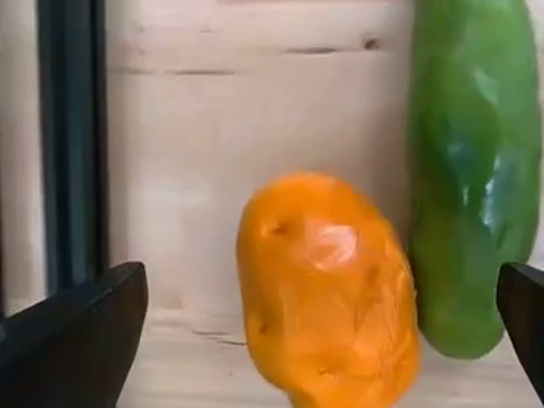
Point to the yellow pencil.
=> I can't spot any yellow pencil.
